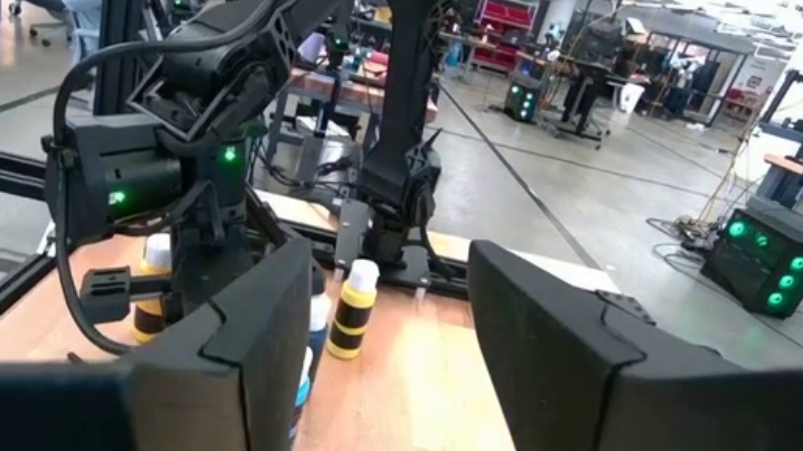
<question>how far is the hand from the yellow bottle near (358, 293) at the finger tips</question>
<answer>380 mm, roughly.</answer>
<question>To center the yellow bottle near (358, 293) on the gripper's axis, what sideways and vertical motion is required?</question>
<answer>It's 1 mm left and 217 mm down in the gripper's frame.</answer>
